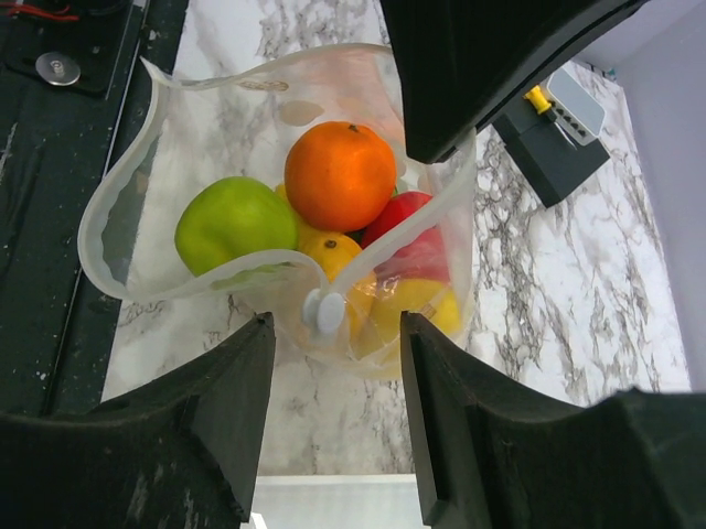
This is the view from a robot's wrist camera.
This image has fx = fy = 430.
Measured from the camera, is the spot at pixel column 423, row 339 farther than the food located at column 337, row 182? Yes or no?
No
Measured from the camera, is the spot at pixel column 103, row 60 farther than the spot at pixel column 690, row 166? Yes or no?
No
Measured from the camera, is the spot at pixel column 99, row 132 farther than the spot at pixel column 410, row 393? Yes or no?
Yes
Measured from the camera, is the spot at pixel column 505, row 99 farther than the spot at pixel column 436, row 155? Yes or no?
No
